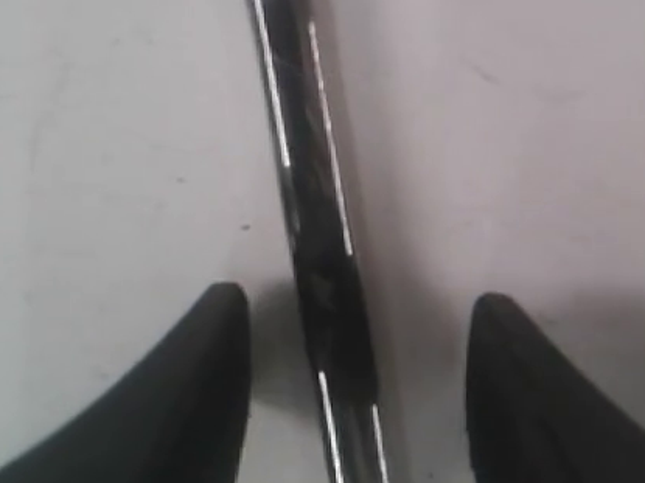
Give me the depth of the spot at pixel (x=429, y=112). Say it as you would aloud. one hundred thirty millimetres
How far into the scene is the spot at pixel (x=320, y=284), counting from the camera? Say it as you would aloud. one hundred twenty-eight millimetres
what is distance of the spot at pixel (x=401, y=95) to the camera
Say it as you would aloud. one hundred twenty-nine millimetres
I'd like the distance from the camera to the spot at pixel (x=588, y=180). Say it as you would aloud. one hundred thirty-two millimetres
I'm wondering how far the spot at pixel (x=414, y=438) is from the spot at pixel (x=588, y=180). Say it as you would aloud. fifty-four millimetres
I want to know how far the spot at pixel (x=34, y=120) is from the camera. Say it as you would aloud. one hundred twenty-seven millimetres
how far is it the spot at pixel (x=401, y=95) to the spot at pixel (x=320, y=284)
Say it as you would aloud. thirty-five millimetres
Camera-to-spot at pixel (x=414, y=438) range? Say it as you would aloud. one hundred thirty-five millimetres
